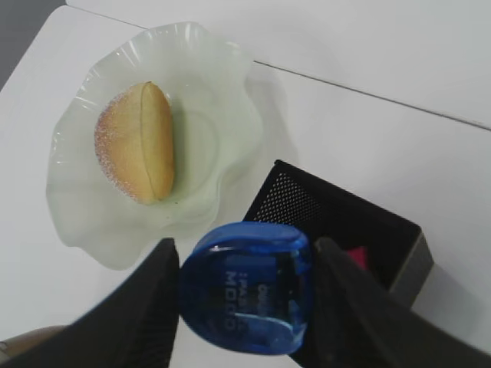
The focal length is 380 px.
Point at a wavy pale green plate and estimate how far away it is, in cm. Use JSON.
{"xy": [223, 92], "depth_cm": 34.0}
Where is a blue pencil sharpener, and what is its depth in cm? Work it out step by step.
Pixel: (247, 286)
Endpoints: (179, 283), (312, 291)
Size in pixels = √((312 − 179)² + (291 − 283)²) = 133 px
Actual size ≈ 3.7 cm
Depth = focal length × actual size / size in pixels = 380 × 3.7 / 133 = 10.6 cm
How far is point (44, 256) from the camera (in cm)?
40.4
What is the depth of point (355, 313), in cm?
7.6
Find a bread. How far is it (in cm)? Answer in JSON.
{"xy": [139, 141], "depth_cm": 31.5}
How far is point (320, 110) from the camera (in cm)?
30.8
